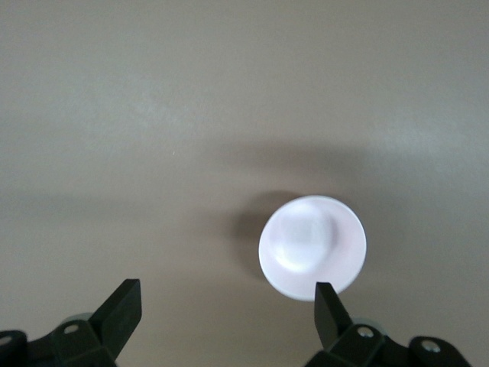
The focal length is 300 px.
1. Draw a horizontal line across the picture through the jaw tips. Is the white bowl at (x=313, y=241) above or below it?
above
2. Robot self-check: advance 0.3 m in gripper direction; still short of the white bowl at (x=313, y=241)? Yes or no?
no
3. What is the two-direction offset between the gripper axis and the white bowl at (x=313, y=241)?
right 0.091 m and down 0.021 m
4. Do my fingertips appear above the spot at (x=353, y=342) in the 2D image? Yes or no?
yes
